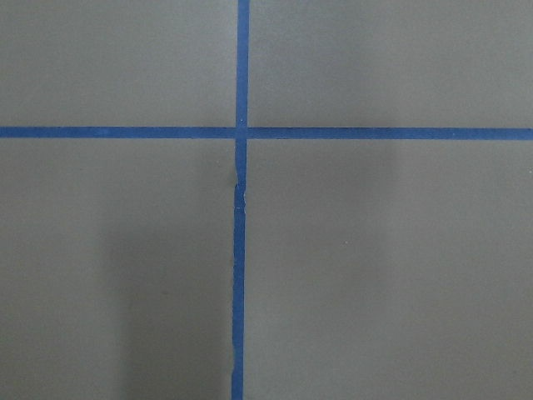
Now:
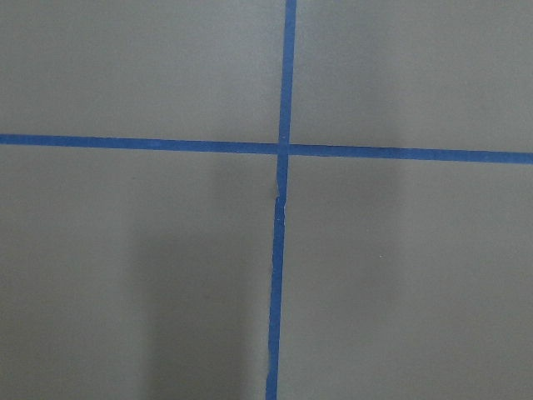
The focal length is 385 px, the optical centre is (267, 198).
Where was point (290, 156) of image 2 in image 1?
[249, 140]
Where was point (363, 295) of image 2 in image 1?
[330, 284]
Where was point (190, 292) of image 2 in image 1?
[147, 289]
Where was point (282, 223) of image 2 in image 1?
[243, 212]
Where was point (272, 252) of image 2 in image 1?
[233, 243]
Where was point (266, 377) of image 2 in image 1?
[231, 374]
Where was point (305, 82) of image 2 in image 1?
[262, 59]
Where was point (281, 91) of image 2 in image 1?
[237, 70]
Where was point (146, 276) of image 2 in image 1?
[100, 273]
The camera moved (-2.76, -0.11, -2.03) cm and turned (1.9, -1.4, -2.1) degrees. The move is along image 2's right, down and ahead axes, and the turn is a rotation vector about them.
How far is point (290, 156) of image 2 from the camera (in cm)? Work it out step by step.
Match in image 1: (249, 140)
Lens distortion: small
Corrected for the turn = (249, 140) rotated by (-1.9, 1.4, 2.1) degrees = (260, 153)
Disparity in x = 260 - 290 = -30 px
Pixels from centre = 260 - 267 = -7 px
Depth = (focal length * move right - pixels from centre * move ahead) / disparity = (385 * (-2.76) - (-7) * (-2.03)) / (-30) = (-1062.6 - 14.21) / (-30) = -1076.81 / (-30) = 35.9 cm
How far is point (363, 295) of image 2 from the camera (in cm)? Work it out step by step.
Match in image 1: (330, 284)
Lens distortion: small
Corrected for the turn = (330, 284) rotated by (-1.9, 1.4, 2.1) degrees = (337, 300)
Disparity in x = 337 - 363 = -26 px
Pixels from centre = 337 - 267 = 70 px
Depth = (focal length * move right - pixels from centre * move ahead) / disparity = (385 * (-2.76) - 70 * (-2.03)) / (-26) = (-1062.6 - (-142.1)) / (-26) = -920.5 / (-26) = 35.4 cm
